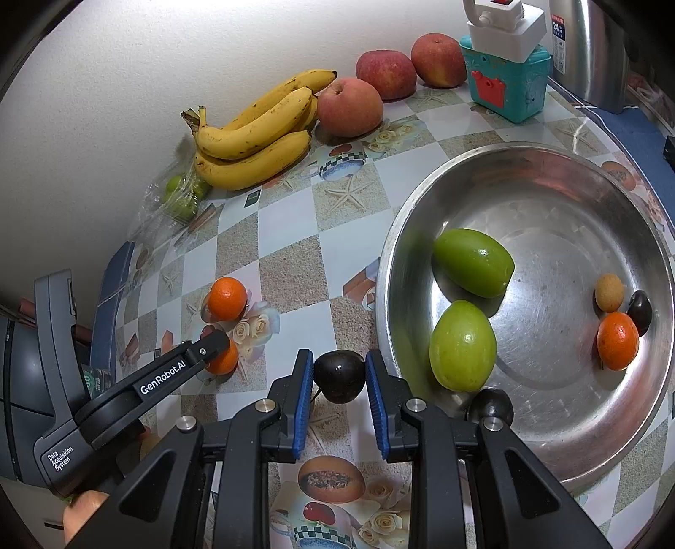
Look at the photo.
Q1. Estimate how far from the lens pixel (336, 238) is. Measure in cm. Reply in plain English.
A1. Close to 21.5 centimetres.

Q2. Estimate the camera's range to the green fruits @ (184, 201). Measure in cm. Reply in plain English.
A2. 31.2 centimetres.

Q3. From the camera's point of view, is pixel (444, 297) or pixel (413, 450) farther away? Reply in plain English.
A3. Looks like pixel (444, 297).

